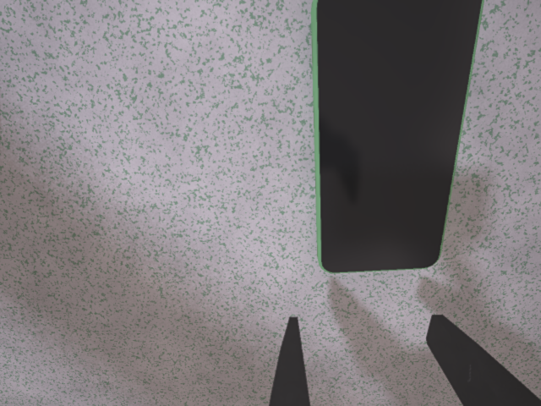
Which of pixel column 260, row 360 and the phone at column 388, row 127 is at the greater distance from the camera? pixel column 260, row 360
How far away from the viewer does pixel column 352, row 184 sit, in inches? 6.7
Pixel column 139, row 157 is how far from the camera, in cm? 17.7
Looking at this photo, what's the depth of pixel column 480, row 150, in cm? 16.9
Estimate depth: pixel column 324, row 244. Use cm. 18.8
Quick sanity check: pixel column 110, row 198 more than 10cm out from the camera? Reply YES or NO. YES.
